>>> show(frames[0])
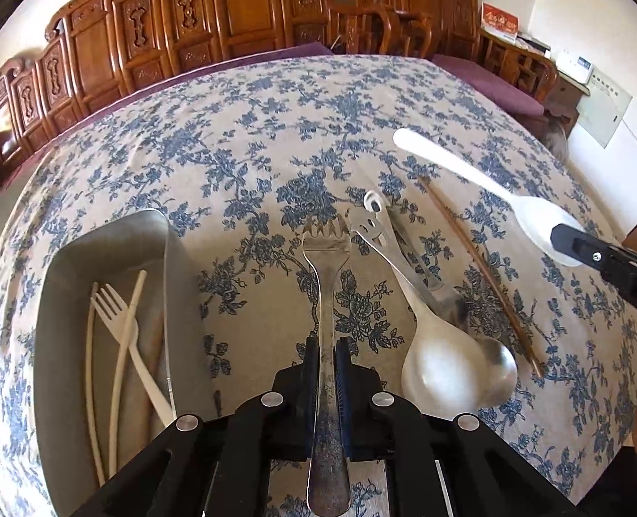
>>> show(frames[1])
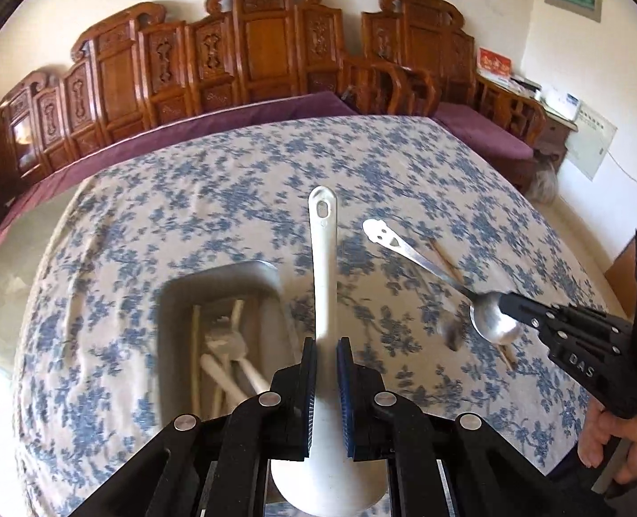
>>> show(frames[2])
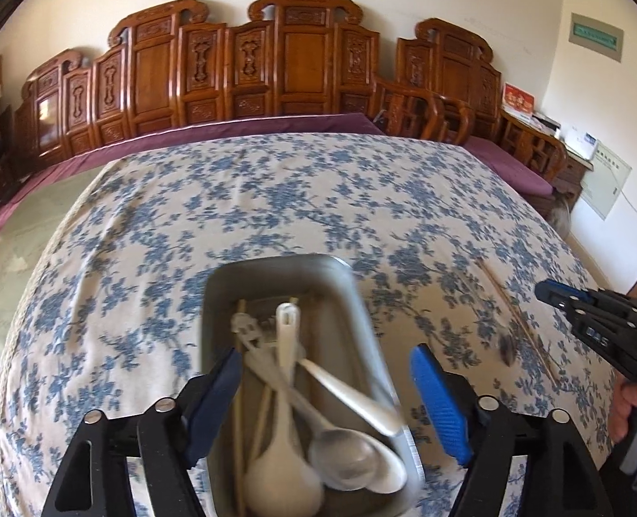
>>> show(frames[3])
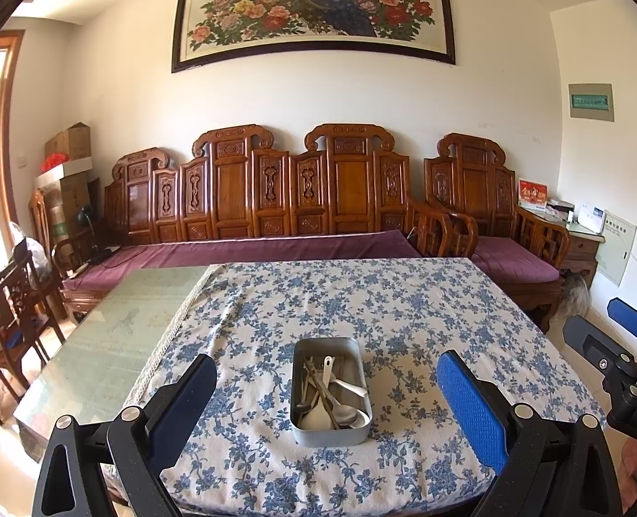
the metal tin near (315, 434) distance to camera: 33.1 centimetres.
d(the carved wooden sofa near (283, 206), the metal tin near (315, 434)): 137.4 centimetres.
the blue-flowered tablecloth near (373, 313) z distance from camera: 67.4 centimetres.
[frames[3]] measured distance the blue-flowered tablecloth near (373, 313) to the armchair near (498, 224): 142.0 centimetres.
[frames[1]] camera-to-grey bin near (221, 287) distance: 27.0 centimetres.
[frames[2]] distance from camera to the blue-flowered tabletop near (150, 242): 31.5 centimetres.
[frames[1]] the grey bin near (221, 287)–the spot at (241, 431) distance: 22.2 centimetres.
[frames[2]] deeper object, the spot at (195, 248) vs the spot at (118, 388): The spot at (195, 248).
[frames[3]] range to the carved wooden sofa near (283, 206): 157.4 centimetres.
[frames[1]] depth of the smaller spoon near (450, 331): 26.7 centimetres.
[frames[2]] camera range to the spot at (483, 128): 127.2 centimetres.
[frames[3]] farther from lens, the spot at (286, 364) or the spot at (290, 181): The spot at (290, 181).
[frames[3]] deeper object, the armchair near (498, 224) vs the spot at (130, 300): The armchair near (498, 224).
